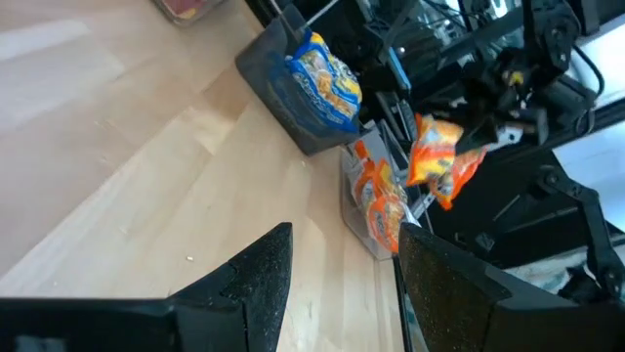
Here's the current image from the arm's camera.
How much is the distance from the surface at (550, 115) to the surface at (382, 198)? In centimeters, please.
29.4
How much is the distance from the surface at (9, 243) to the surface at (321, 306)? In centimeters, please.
27.8
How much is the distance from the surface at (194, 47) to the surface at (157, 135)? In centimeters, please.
14.8
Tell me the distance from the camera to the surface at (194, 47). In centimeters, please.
34.9
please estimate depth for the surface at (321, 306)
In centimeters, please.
35.2
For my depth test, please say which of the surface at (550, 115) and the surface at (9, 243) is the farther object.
surface at (550, 115)
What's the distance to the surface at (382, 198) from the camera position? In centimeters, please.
48.6
